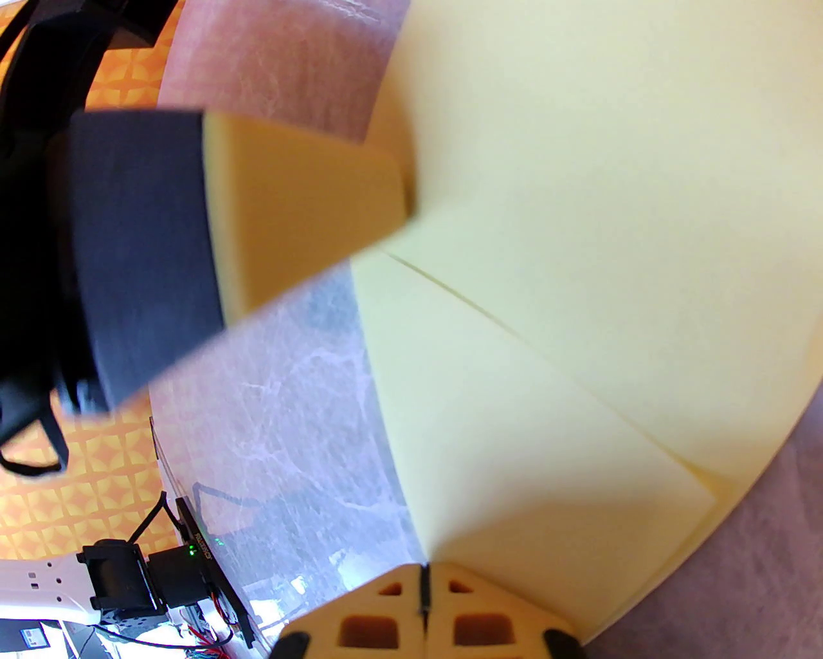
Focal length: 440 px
The paper at (530, 486) sits 1.4 inches from the gripper's fingertips.
